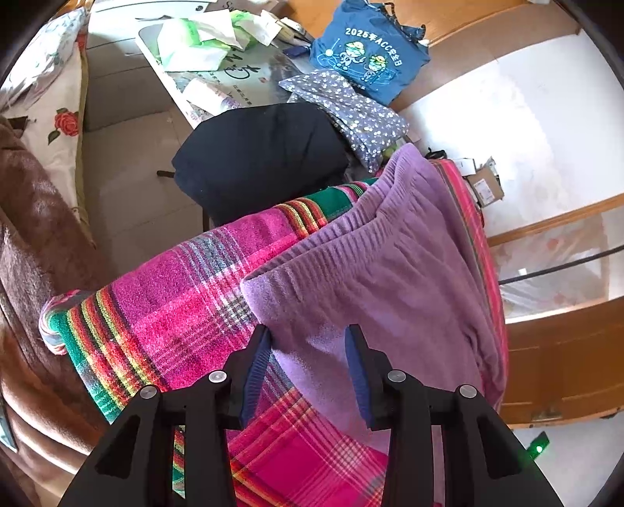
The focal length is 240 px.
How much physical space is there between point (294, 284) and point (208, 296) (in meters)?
0.047

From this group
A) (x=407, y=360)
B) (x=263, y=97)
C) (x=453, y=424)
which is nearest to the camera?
(x=453, y=424)

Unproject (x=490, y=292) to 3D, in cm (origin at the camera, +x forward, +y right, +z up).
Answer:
(46.6, 43.9, -5.9)

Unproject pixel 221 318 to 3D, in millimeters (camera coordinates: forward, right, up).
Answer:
(115, -45, -26)

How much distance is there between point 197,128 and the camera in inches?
9.54

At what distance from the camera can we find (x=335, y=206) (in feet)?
0.593

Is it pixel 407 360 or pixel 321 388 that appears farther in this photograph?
pixel 407 360

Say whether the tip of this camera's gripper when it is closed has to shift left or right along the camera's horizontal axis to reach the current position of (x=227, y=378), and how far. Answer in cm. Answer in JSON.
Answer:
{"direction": "left", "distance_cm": 2.9}

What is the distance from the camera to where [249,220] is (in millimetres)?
138

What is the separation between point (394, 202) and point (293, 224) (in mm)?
112

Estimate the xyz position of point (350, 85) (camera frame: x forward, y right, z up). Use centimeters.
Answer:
(40.4, 8.4, 39.3)

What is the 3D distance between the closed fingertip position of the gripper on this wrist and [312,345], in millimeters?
11

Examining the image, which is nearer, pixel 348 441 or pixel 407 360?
pixel 348 441

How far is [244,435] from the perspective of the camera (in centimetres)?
10.4

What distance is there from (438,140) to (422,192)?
1.258 m

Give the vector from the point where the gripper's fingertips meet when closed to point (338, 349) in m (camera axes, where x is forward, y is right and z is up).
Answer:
(0.012, 0.017, -0.015)

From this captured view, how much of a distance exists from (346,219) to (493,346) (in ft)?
1.111

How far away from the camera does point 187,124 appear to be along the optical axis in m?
0.805

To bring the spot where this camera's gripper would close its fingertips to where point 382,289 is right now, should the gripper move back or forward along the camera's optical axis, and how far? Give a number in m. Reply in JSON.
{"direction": "forward", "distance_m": 0.044}

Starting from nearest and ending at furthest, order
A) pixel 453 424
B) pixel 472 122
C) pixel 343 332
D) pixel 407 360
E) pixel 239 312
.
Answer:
pixel 453 424, pixel 239 312, pixel 343 332, pixel 407 360, pixel 472 122

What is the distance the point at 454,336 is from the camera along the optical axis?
23.7cm

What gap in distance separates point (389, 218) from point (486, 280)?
42.5 centimetres

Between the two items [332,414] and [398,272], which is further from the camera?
[398,272]

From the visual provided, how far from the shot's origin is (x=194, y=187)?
254 mm

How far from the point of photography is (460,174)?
50.0cm

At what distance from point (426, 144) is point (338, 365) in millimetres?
1492

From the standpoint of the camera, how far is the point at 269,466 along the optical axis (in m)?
0.106
